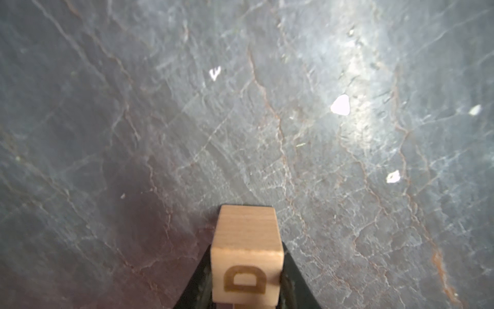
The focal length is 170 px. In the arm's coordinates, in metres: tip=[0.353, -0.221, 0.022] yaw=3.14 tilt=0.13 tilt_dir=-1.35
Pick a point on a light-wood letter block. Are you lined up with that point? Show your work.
Light-wood letter block: at (247, 254)
Spot straight below the gripper: (245, 251)
Offset right in the image ≈ 0.002 m
Offset up in the image ≈ 0.021 m
Image right, in the arm's axes = (cos(yaw), sin(yaw)) = (cos(3.14), sin(3.14)) = (-1.000, 0.002)
Image up, in the arm's axes = (-sin(yaw), cos(yaw)) = (-0.002, -1.000)
Move = offset right × image right + offset up × image up = 0.002 × (-1.000, 0.002) + 0.021 × (-0.002, -1.000) = (-0.002, -0.021) m
Goal = tip + move = (0.353, -0.221) + (-0.002, -0.021) = (0.351, -0.242) m
Length of the move = √((-0.002)² + (-0.021)²) = 0.021 m
Lined up (within 0.02 m)? 0.021 ≥ 0.02, so no
